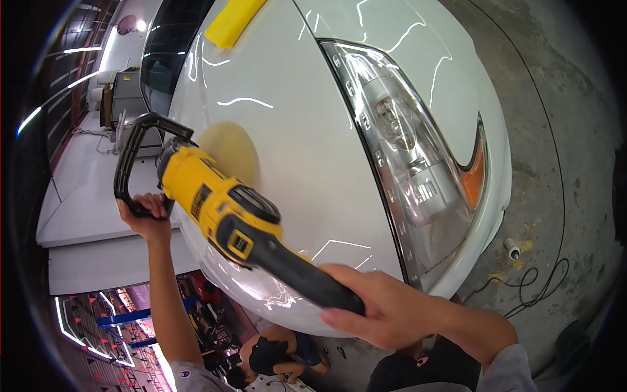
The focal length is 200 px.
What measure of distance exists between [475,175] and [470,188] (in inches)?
0.93

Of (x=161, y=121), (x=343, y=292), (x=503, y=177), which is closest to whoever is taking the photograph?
(x=343, y=292)

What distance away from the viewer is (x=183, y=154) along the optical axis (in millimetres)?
237

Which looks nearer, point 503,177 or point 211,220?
point 211,220

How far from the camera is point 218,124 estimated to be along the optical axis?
0.360 metres

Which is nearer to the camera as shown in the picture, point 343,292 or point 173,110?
point 343,292

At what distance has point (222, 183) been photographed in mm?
219

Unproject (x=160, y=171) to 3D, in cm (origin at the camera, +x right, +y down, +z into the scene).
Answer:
(-24.7, -3.6, 23.0)

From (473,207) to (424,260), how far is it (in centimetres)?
15.5

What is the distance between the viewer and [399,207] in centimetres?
30.1

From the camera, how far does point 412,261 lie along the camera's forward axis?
337 millimetres

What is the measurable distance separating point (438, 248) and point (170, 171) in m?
0.517

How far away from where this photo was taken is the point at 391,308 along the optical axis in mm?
148

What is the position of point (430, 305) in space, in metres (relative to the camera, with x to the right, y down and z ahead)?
(0.107, 0.111, 0.157)

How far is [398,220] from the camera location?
30.8 cm

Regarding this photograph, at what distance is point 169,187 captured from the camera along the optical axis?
23.2cm

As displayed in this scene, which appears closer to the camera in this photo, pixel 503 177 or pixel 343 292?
pixel 343 292

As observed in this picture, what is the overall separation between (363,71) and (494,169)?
29.9cm

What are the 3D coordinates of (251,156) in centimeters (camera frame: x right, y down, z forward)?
(-13.2, -7.2, 35.0)

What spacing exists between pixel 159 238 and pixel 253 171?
0.224m

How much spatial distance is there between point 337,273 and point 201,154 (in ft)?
0.839

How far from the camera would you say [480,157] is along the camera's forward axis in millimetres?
254

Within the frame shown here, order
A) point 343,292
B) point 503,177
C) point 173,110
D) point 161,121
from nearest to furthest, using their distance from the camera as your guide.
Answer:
point 343,292, point 161,121, point 503,177, point 173,110
